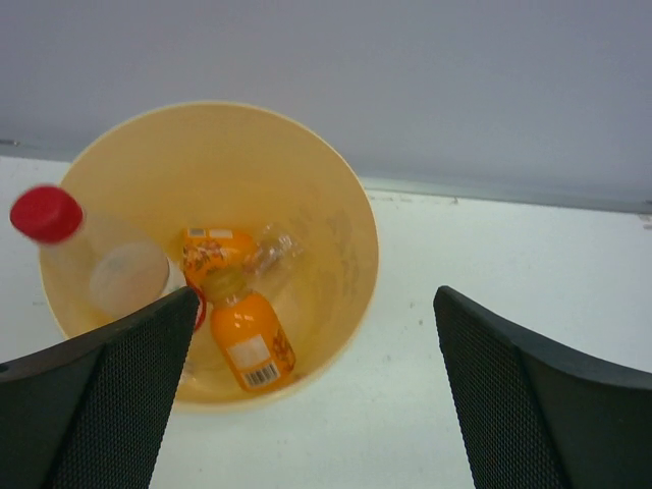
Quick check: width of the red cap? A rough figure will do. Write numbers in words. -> Thirty-two millimetres
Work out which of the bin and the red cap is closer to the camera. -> The red cap
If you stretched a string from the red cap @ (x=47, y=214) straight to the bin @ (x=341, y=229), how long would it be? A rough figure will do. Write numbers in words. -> Two hundred twenty-five millimetres
